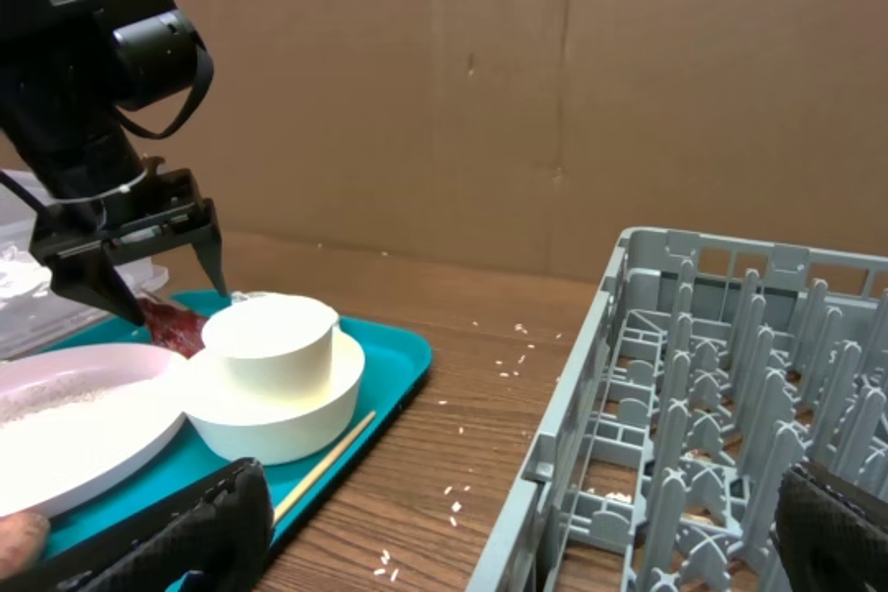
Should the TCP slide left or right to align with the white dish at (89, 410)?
Left.

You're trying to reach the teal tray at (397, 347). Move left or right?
Left.

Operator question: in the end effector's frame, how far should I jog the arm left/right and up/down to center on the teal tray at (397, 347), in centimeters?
11 cm left, 17 cm down.

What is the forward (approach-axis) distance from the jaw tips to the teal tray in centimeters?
Approx. 34 cm.

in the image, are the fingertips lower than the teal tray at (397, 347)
Yes.

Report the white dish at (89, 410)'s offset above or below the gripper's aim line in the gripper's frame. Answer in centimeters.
16 cm down.

